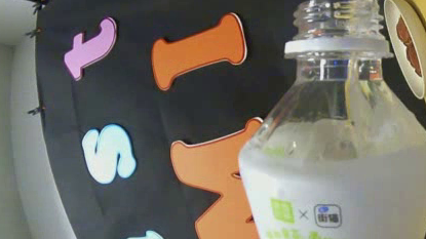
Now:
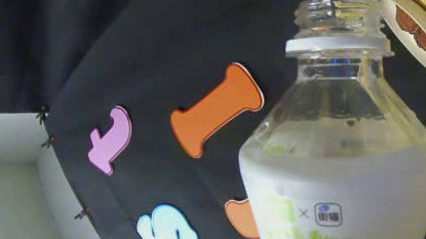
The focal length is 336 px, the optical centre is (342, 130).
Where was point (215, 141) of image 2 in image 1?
[185, 79]
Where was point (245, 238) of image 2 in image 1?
[180, 182]
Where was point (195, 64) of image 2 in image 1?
[196, 2]
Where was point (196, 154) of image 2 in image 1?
[164, 86]
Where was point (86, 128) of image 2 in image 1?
[73, 30]
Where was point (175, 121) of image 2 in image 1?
[156, 49]
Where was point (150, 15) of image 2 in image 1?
out of view
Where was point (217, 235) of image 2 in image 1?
[155, 170]
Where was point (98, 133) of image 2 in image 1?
[81, 38]
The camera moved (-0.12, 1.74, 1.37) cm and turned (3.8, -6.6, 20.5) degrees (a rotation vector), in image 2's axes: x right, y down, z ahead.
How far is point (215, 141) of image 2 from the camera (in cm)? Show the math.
In image 1: (185, 79)
Lens distortion: too large to triangulate
Depth ~ 84.2 cm
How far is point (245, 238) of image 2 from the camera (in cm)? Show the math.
In image 1: (180, 182)
Lens distortion: too large to triangulate
Depth ~ 83.5 cm
